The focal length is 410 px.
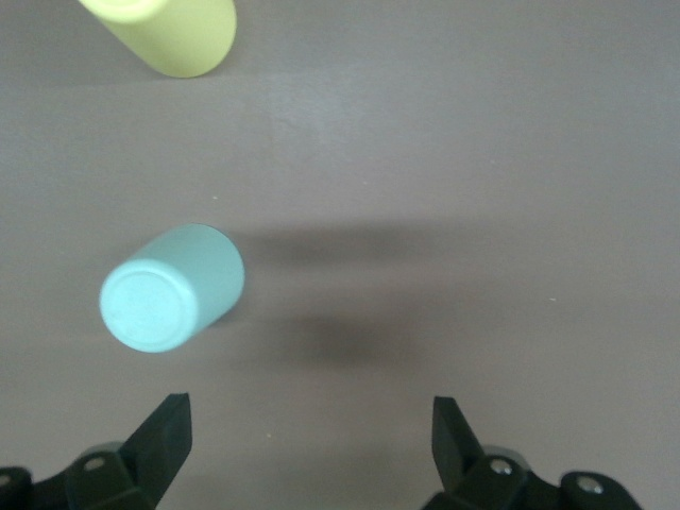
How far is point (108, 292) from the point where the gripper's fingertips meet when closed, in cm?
14.1

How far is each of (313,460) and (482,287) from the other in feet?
0.66

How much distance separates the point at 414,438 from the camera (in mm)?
342

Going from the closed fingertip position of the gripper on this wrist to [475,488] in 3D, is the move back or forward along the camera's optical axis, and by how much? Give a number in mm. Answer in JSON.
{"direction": "back", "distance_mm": 67}

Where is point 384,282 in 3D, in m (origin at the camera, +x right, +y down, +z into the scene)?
(0.032, 0.019, 0.315)

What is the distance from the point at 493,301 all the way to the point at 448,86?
163mm

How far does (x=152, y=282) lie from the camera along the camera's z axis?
22.5 cm

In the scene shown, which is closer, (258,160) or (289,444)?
(258,160)

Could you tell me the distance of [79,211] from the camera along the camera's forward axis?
0.30 metres

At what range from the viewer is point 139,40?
225 millimetres

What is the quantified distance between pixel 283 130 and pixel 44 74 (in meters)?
0.17

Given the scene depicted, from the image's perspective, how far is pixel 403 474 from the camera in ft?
1.15

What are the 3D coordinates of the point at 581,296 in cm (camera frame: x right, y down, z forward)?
(18.7, 3.2, 31.9)

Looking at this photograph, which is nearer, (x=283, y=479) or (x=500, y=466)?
(x=500, y=466)

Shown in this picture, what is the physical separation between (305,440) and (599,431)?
0.814 feet

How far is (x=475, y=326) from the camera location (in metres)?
0.32

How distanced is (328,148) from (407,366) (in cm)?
18.0

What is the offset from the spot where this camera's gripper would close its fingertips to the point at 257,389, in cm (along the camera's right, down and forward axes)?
(-5.8, 4.7, 16.7)

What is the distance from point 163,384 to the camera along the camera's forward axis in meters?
0.33

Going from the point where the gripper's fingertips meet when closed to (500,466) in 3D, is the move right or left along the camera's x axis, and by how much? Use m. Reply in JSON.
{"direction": "right", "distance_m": 0.051}

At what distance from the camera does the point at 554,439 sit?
34.5cm

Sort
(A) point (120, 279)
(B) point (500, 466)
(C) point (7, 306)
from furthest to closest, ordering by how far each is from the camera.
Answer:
(C) point (7, 306)
(A) point (120, 279)
(B) point (500, 466)

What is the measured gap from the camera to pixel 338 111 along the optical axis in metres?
0.29

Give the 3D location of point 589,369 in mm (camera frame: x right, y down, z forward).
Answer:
(201, 92, 332)

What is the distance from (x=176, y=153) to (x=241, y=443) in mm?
237

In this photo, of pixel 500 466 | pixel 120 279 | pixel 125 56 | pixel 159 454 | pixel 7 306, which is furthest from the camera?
pixel 7 306

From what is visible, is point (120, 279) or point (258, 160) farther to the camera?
point (258, 160)
